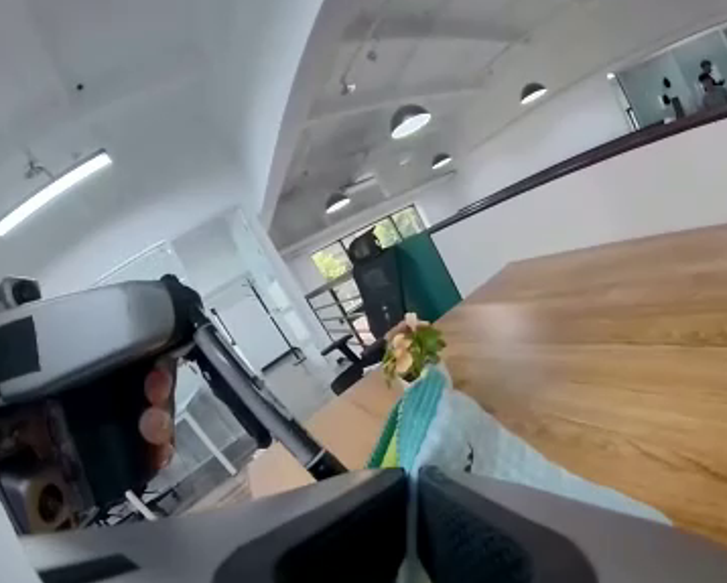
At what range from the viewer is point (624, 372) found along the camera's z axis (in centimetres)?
28.3

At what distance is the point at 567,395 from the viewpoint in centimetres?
31.2

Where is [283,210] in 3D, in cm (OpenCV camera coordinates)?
(-140.9, -141.8, 533.4)

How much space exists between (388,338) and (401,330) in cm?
2.4

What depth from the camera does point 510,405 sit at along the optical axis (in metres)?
0.360

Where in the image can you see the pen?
[252,407]

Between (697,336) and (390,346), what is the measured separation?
1.407ft

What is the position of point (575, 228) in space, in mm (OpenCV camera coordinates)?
(589, -190, 737)

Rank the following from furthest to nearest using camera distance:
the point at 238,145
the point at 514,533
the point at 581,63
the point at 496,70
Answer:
the point at 496,70 → the point at 581,63 → the point at 238,145 → the point at 514,533

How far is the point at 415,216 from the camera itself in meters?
6.269

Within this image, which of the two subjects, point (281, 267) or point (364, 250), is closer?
point (364, 250)

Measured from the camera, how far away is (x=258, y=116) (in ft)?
7.711

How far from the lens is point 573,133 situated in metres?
4.448

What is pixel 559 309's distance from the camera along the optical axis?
1.684 feet

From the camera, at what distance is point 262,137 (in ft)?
8.113

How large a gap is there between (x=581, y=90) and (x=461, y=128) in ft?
8.448

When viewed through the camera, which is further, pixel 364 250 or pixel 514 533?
pixel 364 250

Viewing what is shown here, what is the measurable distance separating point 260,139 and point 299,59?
3.810 ft
